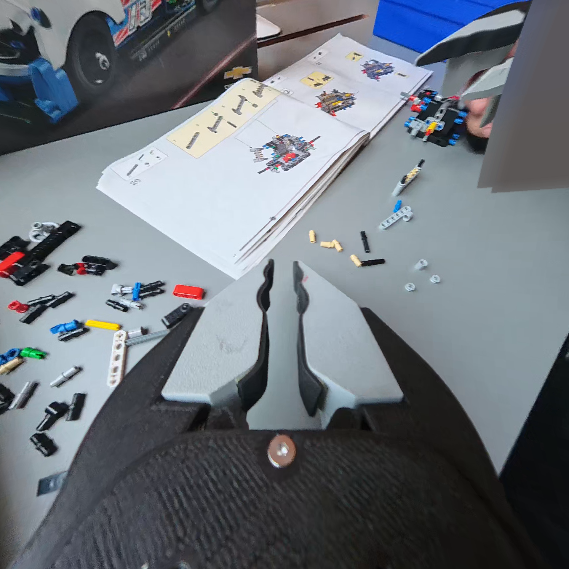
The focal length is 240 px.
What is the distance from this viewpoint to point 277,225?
0.237 m

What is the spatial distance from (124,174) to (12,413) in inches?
8.91

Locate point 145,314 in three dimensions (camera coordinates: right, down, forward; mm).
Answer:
(-110, 24, 189)

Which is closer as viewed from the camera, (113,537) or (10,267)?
(113,537)

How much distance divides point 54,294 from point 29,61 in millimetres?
228

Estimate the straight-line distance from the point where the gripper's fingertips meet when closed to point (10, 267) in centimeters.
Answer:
22.4

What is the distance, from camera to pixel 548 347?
0.200 metres

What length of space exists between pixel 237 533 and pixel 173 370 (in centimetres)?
4.3

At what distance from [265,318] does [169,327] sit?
0.122 m

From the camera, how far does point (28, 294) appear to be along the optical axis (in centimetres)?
19.0

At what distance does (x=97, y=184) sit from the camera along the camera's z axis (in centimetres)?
24.9

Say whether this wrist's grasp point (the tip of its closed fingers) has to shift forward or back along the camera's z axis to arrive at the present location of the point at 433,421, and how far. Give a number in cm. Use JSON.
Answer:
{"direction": "back", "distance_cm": 9.4}

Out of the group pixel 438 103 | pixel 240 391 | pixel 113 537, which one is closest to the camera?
pixel 113 537

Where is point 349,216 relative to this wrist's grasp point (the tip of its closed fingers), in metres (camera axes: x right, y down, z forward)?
(0.069, -0.057, 0.101)

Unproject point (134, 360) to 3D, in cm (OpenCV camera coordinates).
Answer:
(-10.8, 5.5, 17.2)

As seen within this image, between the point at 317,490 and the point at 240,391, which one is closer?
the point at 317,490

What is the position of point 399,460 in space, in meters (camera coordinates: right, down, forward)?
(0.023, 0.036, 0.048)

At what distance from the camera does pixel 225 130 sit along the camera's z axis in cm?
29.8

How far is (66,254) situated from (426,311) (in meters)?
0.318

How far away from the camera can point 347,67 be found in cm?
40.8

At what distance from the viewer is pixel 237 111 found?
0.310 metres

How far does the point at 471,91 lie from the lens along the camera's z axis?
0.203 metres

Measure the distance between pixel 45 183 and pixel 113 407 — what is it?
0.996ft

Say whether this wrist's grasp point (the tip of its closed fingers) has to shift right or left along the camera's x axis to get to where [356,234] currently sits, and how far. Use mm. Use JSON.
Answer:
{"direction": "right", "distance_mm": 74}

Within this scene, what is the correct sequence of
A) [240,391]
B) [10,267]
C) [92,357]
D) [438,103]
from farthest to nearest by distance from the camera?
[438,103], [10,267], [92,357], [240,391]

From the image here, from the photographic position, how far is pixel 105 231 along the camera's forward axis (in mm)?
223
